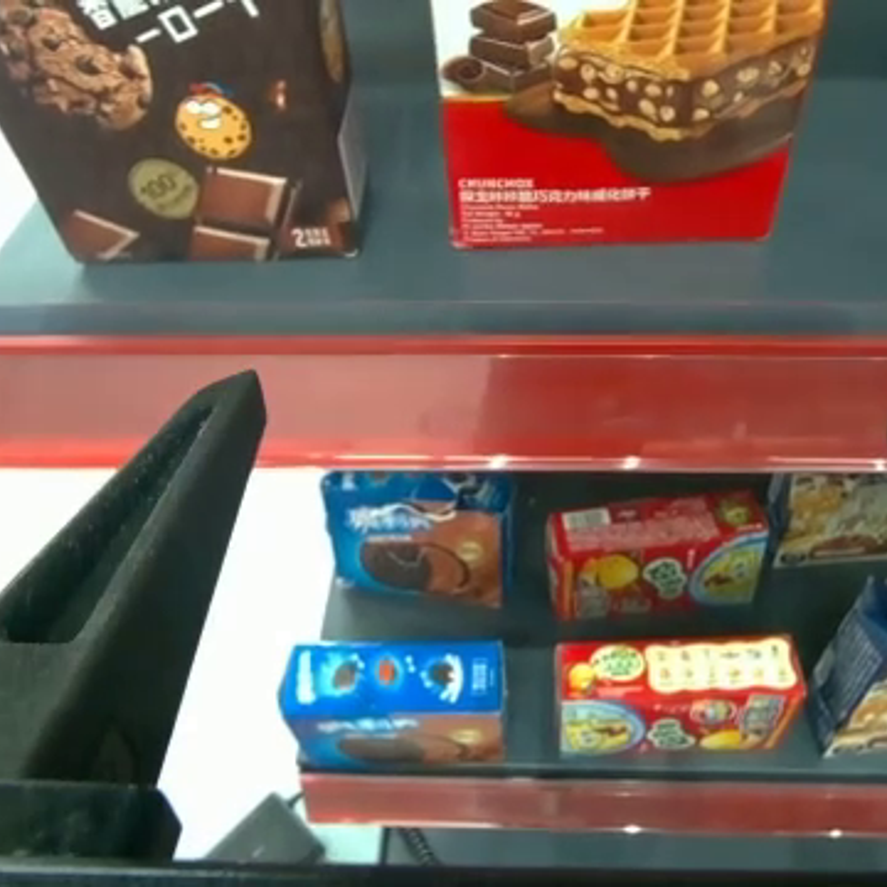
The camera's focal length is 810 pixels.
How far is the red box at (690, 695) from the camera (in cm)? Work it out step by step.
Actual span ≈ 15.4 cm
Opposite edges: (560, 701), (804, 691)
Span in pixels = √((804 - 560)² + (701 - 691)²) = 244 px
Depth = focal length × actual span / span in pixels = 810 × 15.4 / 244 = 51.1 cm
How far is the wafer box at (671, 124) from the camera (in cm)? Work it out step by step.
Actual span ≈ 10.8 cm
Opposite edges: (444, 124), (794, 124)
Span in pixels = 794 - 444 = 350 px
Depth = focal length × actual span / span in pixels = 810 × 10.8 / 350 = 25.0 cm
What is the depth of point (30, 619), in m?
0.082
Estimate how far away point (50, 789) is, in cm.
6.7
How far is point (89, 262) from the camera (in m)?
0.288
